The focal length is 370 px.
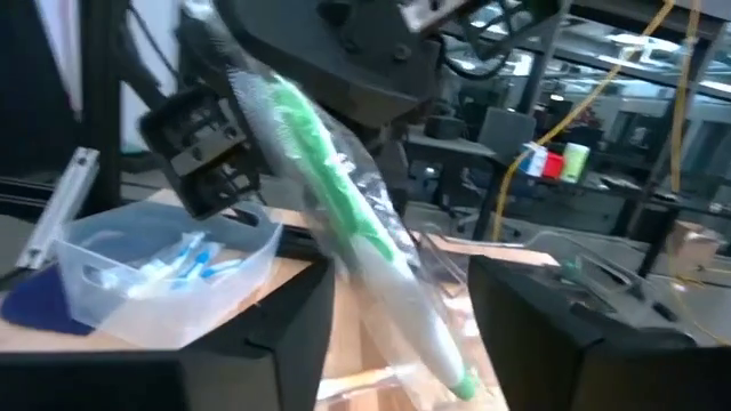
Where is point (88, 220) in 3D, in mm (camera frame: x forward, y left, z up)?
(350, 273, -15)

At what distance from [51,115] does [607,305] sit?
10.421 ft

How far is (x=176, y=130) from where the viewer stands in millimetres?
179

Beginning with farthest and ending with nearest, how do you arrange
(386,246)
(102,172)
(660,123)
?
(660,123) → (102,172) → (386,246)

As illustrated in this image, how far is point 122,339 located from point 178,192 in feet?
0.783

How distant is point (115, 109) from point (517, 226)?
11.203 ft

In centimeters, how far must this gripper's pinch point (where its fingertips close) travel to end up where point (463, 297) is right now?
42.2

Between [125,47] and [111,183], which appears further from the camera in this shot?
[111,183]

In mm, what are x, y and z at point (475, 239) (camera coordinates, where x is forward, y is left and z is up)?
(2629, -722, -240)

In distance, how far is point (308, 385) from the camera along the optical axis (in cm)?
7.8

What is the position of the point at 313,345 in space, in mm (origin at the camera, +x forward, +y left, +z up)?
(81, 13, -31)

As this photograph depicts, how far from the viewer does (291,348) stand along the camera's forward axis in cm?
6.6

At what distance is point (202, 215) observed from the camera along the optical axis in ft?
0.604

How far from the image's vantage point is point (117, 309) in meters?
0.318

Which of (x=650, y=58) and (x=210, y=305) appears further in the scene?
(x=650, y=58)

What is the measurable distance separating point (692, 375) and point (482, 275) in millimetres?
54

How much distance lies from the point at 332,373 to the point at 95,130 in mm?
404

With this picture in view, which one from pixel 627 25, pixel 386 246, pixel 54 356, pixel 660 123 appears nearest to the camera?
pixel 54 356

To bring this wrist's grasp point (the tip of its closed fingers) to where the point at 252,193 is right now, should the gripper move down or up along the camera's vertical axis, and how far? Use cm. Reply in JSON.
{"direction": "up", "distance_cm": 2.4}

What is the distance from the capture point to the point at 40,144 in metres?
2.450

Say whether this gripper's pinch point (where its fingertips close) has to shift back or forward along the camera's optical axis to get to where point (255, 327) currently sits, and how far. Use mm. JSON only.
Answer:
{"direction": "back", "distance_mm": 45}

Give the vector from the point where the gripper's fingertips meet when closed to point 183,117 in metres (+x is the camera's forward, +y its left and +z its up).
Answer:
(0.069, 0.103, 0.061)

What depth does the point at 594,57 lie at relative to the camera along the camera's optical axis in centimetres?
319.8

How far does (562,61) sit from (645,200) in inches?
61.42

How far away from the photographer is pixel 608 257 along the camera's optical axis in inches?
131.91

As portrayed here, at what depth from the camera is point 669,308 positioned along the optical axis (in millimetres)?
2605
